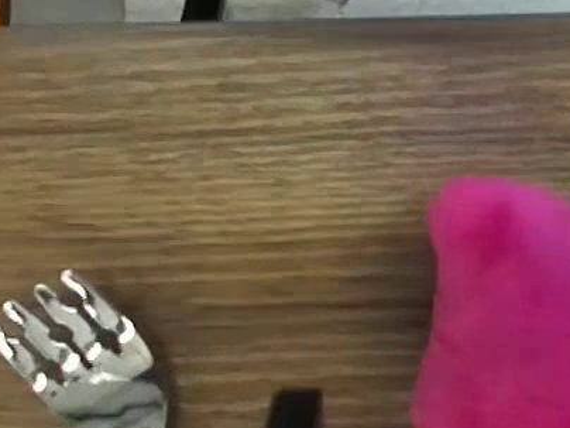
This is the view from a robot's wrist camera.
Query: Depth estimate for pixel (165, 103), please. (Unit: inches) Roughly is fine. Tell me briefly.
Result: About 9 in.
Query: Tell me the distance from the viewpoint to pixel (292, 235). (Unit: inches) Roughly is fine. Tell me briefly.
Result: I'd say 9 in.
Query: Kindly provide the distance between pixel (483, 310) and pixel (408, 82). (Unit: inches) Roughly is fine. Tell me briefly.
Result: Looks like 2 in.
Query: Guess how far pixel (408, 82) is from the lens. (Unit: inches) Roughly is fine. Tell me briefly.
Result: About 9 in from the camera.
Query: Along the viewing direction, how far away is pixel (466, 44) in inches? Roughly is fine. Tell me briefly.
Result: It's roughly 9 in from the lens.
